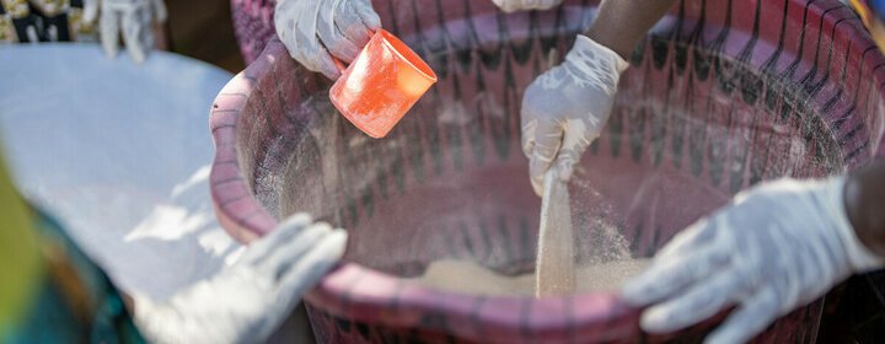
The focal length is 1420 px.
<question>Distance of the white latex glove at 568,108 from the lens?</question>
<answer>1.33 m</answer>
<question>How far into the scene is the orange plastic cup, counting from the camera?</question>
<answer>1.29 m</answer>
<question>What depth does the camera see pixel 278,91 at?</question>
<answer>1.32 m</answer>
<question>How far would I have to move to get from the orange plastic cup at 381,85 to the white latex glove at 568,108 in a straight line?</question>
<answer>0.18 m</answer>
